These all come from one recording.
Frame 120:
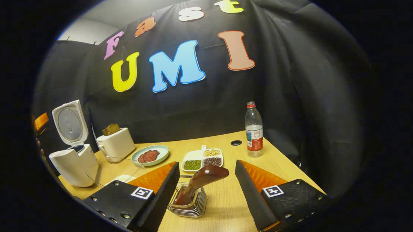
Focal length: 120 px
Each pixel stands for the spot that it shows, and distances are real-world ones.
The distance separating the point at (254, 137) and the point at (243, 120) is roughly 27.8 centimeters.
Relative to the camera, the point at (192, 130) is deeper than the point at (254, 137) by 30.6 centimeters.
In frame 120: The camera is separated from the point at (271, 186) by 7.3 centimeters.
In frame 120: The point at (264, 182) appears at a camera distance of 8.3 centimeters.
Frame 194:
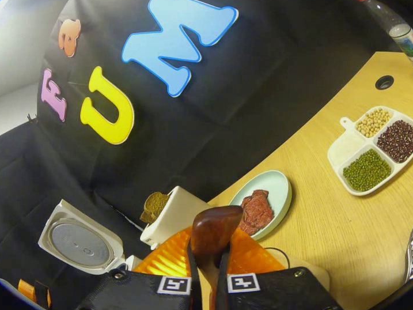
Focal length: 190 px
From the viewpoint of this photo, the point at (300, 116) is 45.9 centimeters away.
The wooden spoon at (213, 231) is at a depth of 9.4 centimeters.
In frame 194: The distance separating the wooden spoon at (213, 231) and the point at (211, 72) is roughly 47.5 centimeters.
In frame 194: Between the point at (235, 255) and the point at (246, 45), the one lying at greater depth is the point at (246, 45).
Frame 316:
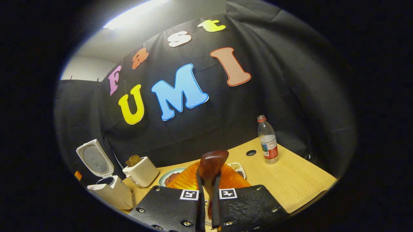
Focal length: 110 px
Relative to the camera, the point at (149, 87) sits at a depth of 62.8 centimeters.
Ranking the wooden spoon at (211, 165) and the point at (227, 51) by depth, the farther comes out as the point at (227, 51).
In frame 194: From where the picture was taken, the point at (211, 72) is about 45.9 centimeters away.
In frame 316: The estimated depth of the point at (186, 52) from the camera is 56.4 centimeters.
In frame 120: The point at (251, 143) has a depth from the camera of 38.5 centimeters.
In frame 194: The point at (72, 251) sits 35.8 centimeters from the camera.
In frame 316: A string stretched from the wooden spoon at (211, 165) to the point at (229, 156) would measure 48.9 centimeters.
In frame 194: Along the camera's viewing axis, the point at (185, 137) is 60.3 centimeters out.
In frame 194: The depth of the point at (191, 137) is 59.6 centimeters.
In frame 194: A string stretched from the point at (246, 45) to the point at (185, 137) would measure 37.3 centimeters.
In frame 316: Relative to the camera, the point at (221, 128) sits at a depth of 59.5 centimeters.
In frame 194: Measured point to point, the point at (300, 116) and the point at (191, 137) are 34.5 centimeters apart.
